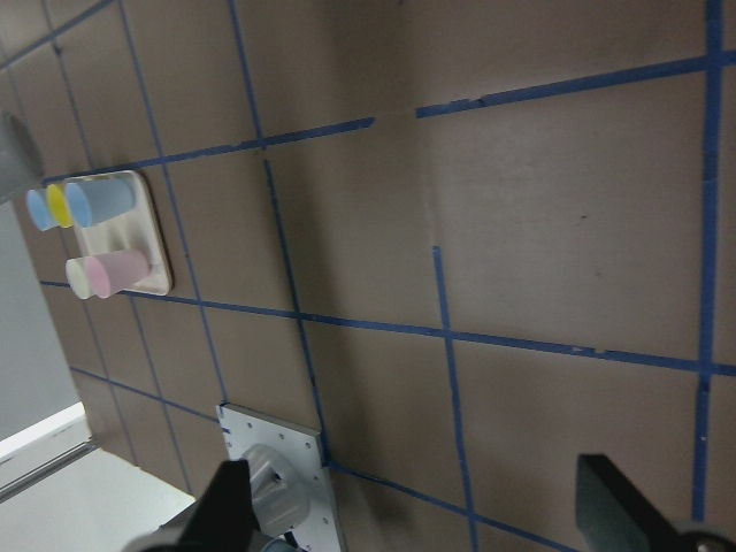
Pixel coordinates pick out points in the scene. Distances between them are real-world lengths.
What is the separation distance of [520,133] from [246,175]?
0.388m

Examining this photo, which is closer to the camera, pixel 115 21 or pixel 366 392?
pixel 366 392

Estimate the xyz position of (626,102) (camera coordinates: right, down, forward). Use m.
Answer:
(0.200, -0.136, 0.415)

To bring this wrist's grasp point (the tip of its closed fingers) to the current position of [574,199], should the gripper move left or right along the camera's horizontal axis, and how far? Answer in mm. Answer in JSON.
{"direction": "right", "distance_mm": 167}

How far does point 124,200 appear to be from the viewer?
905 mm

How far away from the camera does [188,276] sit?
0.901 metres

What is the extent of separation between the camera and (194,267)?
87.9 centimetres

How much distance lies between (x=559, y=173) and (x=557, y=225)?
0.158ft

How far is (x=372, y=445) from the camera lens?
0.753 m

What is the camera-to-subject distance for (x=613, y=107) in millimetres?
422

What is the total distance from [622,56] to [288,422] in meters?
0.689

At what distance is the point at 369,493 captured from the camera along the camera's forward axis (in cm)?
80.1

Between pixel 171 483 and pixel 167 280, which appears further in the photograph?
pixel 171 483

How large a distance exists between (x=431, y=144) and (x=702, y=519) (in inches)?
17.27

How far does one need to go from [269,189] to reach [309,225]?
3.10 inches

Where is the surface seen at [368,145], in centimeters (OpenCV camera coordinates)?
(-0.1, -14.4, 58.1)

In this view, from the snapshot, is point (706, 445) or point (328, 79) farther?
point (328, 79)

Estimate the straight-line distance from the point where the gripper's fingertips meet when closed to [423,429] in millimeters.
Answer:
539

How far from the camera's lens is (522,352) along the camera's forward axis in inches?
21.71

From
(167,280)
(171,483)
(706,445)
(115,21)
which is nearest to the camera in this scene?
(706,445)

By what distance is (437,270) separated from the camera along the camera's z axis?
0.581 m

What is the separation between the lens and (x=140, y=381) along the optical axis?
3.820 feet

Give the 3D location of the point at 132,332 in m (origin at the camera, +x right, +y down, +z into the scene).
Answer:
(-0.490, 0.114, 1.106)

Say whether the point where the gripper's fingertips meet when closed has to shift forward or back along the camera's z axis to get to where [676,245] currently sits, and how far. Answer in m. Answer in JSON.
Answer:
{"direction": "forward", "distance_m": 0.269}

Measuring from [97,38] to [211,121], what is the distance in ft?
0.907

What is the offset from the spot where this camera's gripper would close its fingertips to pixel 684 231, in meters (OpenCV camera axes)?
(0.238, -0.094, 0.262)

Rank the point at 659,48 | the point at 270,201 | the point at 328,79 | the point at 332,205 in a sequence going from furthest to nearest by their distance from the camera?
the point at 270,201 > the point at 332,205 > the point at 328,79 > the point at 659,48
